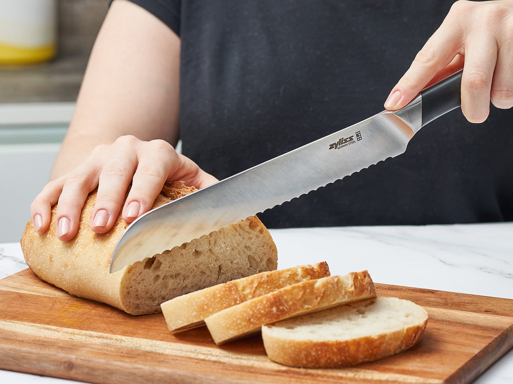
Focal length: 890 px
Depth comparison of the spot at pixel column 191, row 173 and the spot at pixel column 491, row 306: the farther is the spot at pixel column 191, row 173.
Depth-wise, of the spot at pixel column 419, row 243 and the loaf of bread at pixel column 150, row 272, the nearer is the loaf of bread at pixel column 150, row 272.
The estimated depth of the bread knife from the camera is 56 cm.
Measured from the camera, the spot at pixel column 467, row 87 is 55 cm away.
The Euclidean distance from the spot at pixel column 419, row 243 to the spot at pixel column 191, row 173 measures 18 cm.
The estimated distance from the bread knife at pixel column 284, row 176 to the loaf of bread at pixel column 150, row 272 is 10 cm.
